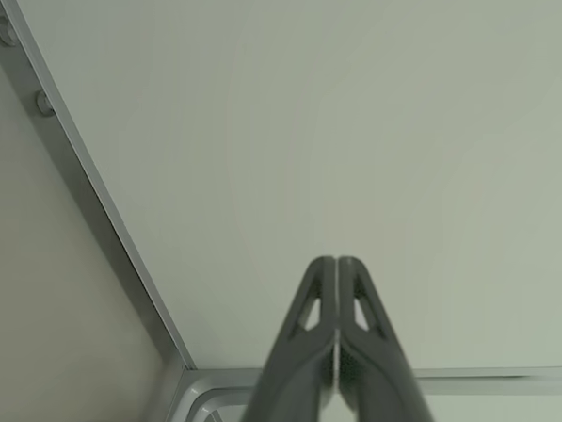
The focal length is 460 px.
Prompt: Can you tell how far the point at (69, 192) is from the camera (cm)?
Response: 74.6cm

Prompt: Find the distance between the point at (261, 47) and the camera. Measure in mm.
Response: 542mm

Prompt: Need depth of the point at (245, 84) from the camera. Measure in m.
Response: 0.569m

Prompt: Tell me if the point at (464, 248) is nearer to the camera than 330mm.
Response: no

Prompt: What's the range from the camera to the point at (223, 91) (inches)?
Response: 22.8in

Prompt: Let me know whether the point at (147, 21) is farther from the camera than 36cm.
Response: yes

